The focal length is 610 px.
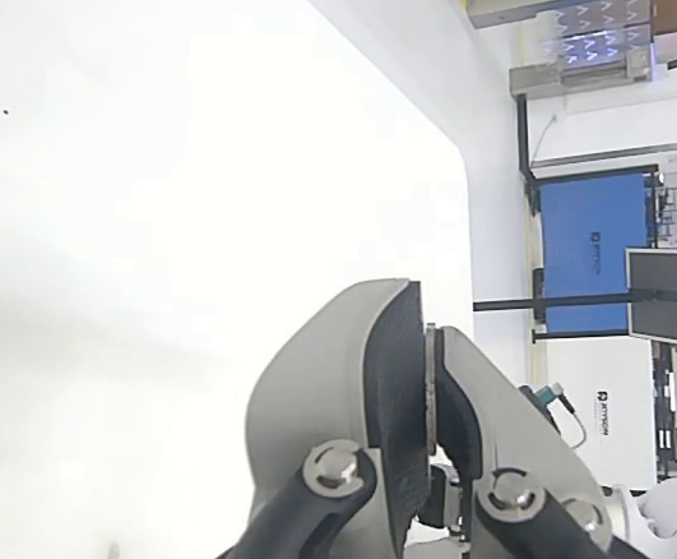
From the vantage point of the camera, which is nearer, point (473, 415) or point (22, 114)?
point (473, 415)

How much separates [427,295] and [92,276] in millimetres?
446

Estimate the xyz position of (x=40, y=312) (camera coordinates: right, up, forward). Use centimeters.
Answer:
(-11.7, -1.3, 25.6)

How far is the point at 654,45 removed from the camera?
3.800 m

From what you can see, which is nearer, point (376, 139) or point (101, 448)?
point (101, 448)

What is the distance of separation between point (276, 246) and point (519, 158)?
422.8cm

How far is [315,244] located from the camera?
460 millimetres

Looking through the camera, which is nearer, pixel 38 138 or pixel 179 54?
pixel 38 138

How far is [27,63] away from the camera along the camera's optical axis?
262mm

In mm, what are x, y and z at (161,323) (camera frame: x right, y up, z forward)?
(-87, -22, 313)

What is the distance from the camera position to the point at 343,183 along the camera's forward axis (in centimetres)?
51.0

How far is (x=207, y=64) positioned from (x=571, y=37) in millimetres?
4197

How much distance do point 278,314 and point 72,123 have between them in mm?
174

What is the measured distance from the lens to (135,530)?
0.279 meters

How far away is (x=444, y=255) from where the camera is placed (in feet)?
2.448

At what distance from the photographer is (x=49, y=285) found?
10.24 inches

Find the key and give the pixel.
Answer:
(431, 395)

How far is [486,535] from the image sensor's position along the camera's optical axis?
8.5 centimetres
